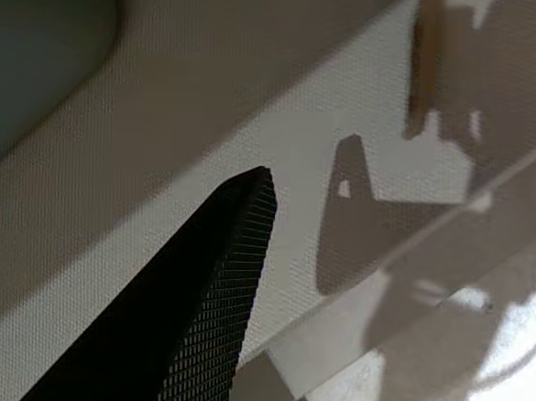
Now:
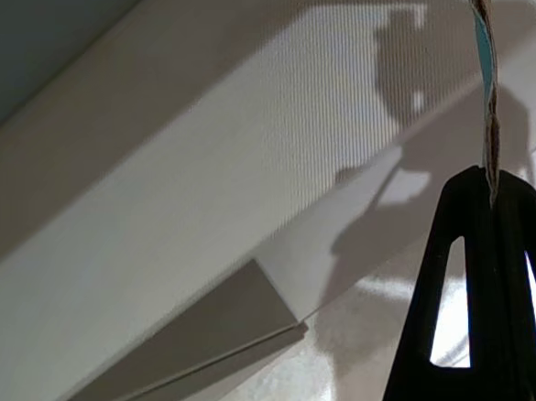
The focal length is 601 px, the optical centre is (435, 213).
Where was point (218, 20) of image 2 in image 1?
[127, 157]
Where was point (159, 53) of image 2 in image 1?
[62, 192]
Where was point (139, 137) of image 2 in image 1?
[37, 287]
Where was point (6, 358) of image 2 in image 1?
out of view
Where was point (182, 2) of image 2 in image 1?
[89, 135]
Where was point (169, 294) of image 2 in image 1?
out of view
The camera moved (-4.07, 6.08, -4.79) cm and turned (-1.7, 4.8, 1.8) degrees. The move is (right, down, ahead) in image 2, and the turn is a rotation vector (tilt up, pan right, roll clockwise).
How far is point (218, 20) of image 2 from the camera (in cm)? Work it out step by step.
Match in image 1: (127, 157)
Lens distortion: small
With the camera's turn undone = (127, 157) rotated by (1.7, -4.8, -1.8) degrees = (57, 147)
Parallax in x = 57 - 218 = -161 px
Pixels from centre = 57 - 435 = -378 px
Depth = (focal length * move right - pixels from centre * move ahead) / parallax = (601 * (-4.07) - (-378) * (-4.79)) / (-161) = (-2446.07 - 1810.62) / (-161) = -4256.69 / (-161) = 26.4 cm
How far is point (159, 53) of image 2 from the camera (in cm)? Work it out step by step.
Match in image 1: (62, 192)
Lens distortion: small
With the camera's turn undone = (62, 192) rotated by (1.7, -4.8, -1.8) degrees = (-13, 186)
Parallax in x = -13 - 159 = -172 px
Pixels from centre = -13 - 435 = -448 px
Depth = (focal length * move right - pixels from centre * move ahead) / parallax = (601 * (-4.07) - (-448) * (-4.79)) / (-172) = (-2446.07 - 2145.92) / (-172) = -4591.99 / (-172) = 26.7 cm
